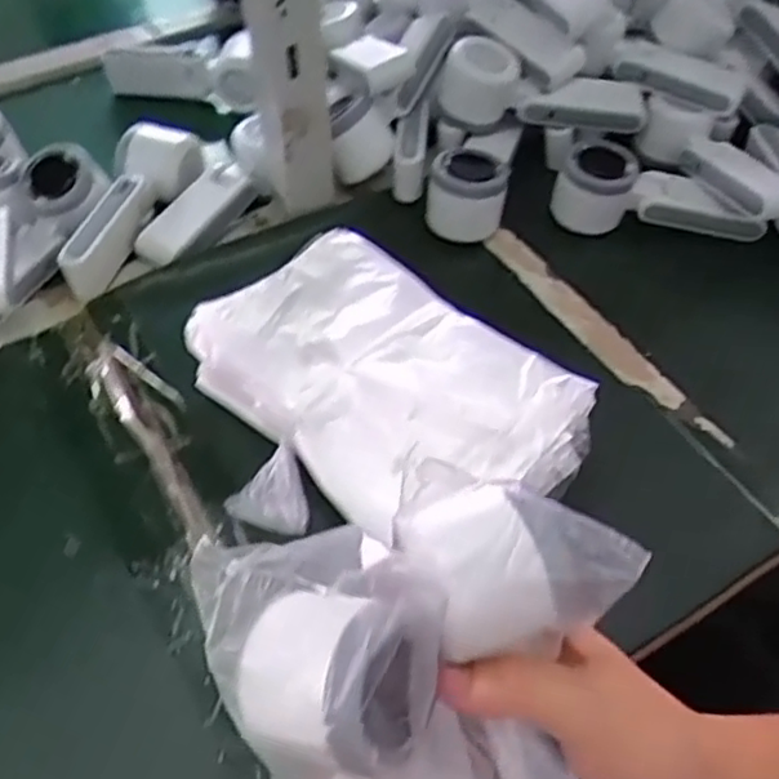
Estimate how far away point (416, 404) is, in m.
0.487
